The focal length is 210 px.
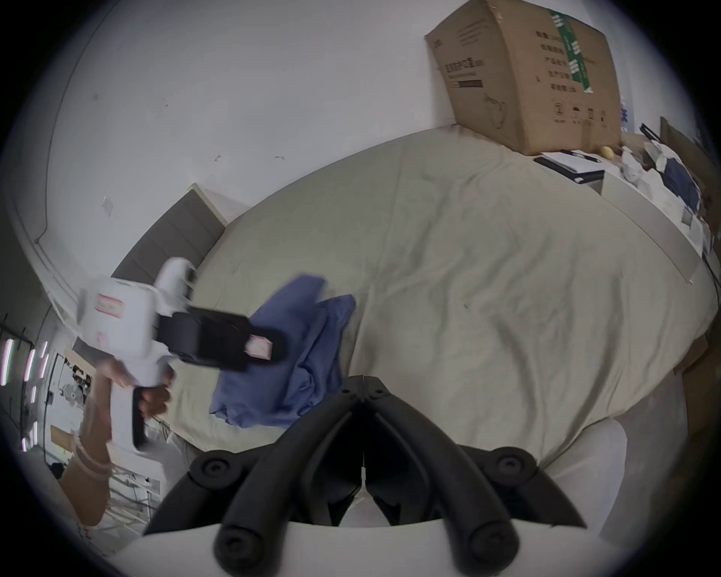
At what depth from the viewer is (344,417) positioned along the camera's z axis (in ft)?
0.24

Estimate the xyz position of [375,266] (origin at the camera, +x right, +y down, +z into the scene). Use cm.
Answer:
(2.5, -3.5, 34.0)

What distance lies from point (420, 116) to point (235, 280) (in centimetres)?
107.7

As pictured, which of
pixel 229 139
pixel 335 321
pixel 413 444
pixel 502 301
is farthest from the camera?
pixel 229 139

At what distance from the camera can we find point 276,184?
3.520ft

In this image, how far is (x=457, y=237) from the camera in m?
0.31

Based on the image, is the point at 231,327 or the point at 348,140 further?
the point at 348,140

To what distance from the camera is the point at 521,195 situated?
12.23 inches

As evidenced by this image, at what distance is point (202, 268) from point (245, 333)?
93.8 centimetres

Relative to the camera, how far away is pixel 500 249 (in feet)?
0.86

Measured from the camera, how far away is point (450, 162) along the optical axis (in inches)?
19.36

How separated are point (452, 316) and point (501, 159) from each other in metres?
0.49

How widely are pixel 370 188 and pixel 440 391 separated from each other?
53.0 centimetres

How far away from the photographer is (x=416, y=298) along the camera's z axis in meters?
0.27

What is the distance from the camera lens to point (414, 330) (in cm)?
24.8

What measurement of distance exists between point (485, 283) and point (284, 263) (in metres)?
0.41

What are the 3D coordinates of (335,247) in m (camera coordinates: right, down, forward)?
(-0.051, -0.084, 0.426)

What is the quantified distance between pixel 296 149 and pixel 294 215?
56.6cm

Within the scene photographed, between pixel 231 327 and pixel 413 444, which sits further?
pixel 231 327

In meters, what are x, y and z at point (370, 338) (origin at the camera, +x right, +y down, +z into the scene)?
(0.013, 0.063, 0.264)

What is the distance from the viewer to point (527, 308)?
0.20 m

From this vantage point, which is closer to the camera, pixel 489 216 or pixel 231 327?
pixel 231 327

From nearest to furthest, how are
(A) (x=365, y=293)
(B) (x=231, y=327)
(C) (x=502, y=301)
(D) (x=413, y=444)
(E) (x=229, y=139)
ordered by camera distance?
(D) (x=413, y=444)
(B) (x=231, y=327)
(C) (x=502, y=301)
(A) (x=365, y=293)
(E) (x=229, y=139)
